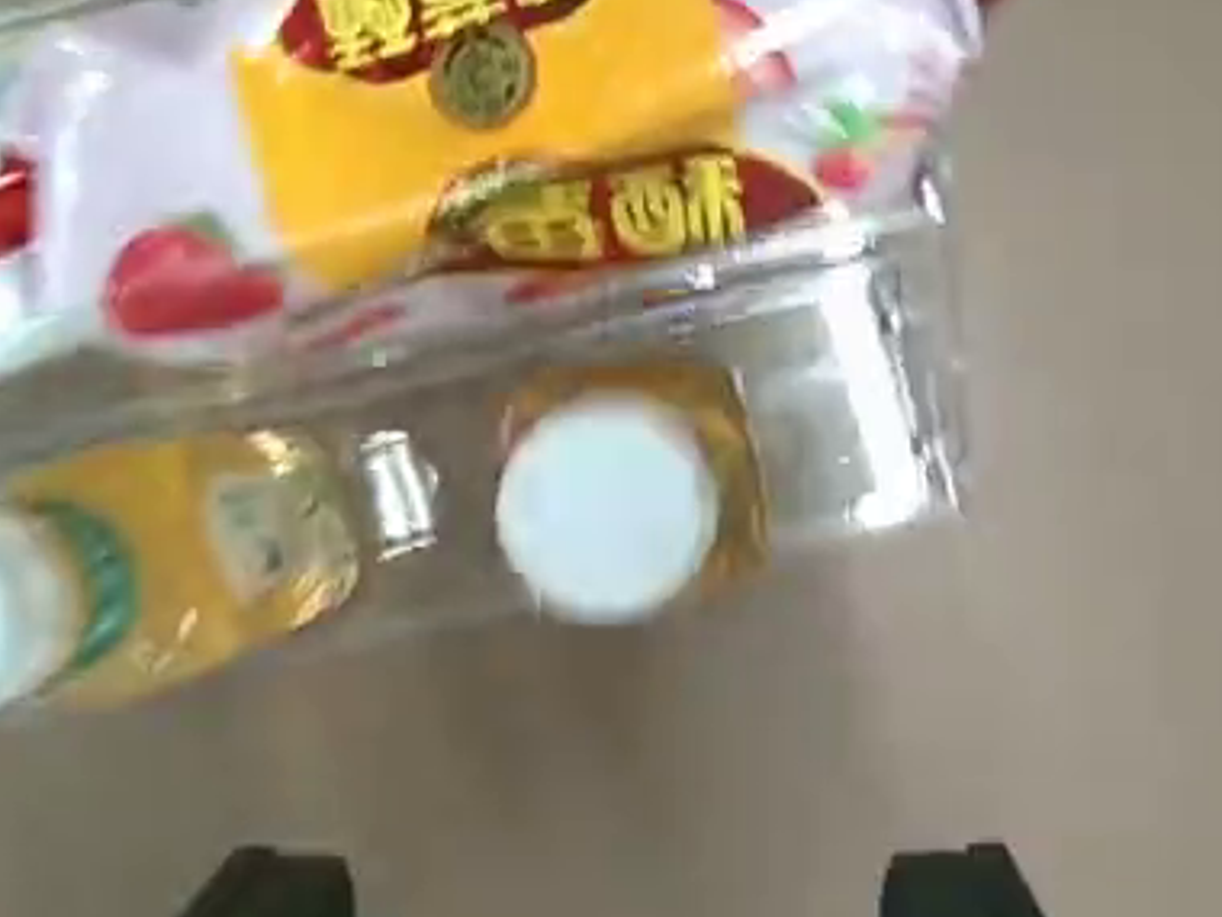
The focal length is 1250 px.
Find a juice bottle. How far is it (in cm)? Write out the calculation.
Position in the image: (127, 567)
Edges: (40, 468), (117, 700)
Size in the image = √((117 − 40)² + (700 − 468)²) = 244 px
True size ≈ 5.6 cm
Distance from the camera = focal length × true size / size in the image = 1250 × 5.6 / 244 = 28.7 cm
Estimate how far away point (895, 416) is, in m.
0.38
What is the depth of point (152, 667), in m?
0.29
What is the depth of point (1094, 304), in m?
0.38
